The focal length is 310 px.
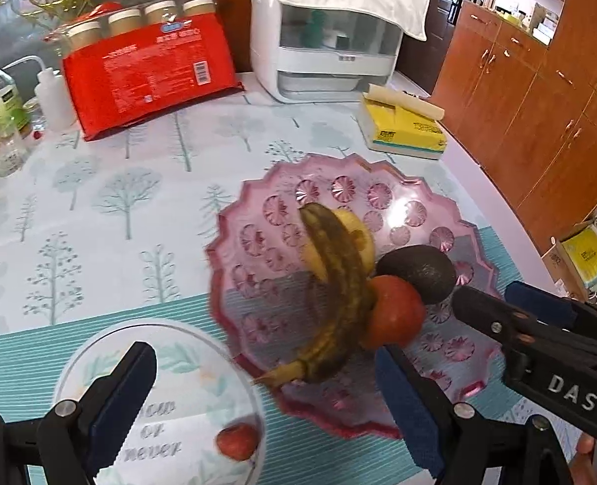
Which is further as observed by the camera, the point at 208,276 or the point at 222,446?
the point at 208,276

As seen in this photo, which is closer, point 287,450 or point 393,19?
point 287,450

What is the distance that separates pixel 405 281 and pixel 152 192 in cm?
30.4

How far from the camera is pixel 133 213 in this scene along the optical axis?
0.323 m

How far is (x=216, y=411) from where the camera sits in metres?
0.217

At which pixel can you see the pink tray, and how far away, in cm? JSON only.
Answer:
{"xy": [264, 207], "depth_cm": 28.6}

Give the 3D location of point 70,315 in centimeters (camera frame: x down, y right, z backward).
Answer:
(7.1, -22.9, -23.7)

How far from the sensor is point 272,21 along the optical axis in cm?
37.5

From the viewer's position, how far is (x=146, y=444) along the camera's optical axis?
18.7 cm

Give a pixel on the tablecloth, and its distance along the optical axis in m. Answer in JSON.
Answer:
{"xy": [66, 226], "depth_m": 0.297}

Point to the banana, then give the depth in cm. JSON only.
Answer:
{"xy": [338, 296], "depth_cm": 22.1}

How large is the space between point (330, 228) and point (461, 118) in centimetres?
207.3

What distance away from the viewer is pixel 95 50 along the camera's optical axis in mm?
311

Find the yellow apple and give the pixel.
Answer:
(358, 236)

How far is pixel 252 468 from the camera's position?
0.193 m

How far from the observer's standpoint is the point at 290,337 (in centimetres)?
24.6

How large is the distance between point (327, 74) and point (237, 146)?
0.220 meters

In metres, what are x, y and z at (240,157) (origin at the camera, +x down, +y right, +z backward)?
(-0.117, -0.077, -0.402)

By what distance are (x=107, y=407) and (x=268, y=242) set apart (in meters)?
0.226

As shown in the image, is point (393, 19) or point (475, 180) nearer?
point (393, 19)

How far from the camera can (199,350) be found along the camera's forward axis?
0.246 meters
